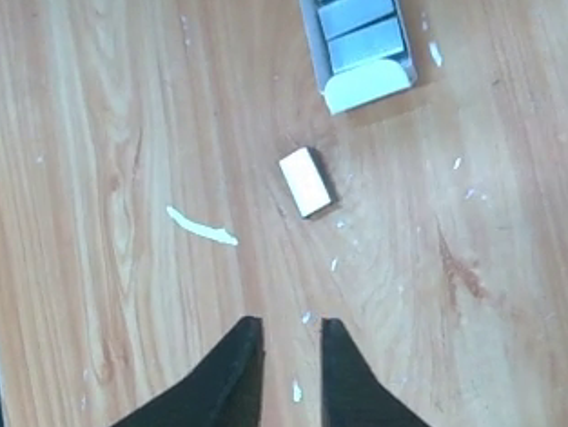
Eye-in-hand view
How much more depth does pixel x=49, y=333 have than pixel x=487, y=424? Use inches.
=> 3.2 in
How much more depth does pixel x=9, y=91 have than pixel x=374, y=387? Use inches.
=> 9.5 in
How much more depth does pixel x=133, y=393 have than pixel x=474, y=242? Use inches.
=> 2.1 in
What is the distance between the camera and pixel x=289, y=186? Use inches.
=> 11.1 in
